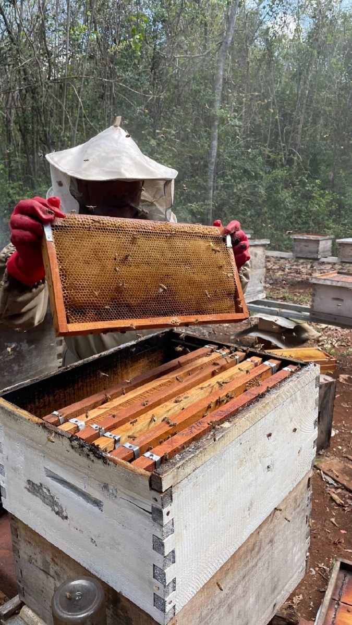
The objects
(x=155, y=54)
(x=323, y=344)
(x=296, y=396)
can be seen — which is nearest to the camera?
(x=296, y=396)

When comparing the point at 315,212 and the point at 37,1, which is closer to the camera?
the point at 37,1

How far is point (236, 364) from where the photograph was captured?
1.73m

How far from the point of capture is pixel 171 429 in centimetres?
117

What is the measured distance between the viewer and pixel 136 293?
1.55 m

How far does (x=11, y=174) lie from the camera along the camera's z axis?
380 inches

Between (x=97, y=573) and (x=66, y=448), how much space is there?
369mm

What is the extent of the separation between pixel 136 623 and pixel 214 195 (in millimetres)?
13015

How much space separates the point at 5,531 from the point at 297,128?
660 inches

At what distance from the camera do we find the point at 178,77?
12609 mm

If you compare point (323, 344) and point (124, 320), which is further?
point (323, 344)

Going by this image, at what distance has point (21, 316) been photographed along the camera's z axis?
202 cm

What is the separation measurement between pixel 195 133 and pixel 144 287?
44.3 ft

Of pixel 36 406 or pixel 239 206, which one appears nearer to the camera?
pixel 36 406

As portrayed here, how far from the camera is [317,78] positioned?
15.7 meters

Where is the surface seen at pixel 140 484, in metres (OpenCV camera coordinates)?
(-0.08, 0.39, 0.93)

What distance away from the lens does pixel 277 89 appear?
15.8m

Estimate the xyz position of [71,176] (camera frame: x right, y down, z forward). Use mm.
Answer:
(-535, -697, 2109)

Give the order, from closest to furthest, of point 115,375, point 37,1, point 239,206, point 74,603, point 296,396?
point 74,603 → point 296,396 → point 115,375 → point 37,1 → point 239,206

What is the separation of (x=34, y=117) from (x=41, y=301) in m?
8.45

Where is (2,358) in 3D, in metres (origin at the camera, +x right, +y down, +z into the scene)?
(-1.15, 0.31, 2.73)

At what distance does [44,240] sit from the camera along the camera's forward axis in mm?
1409

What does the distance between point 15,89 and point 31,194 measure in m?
2.20
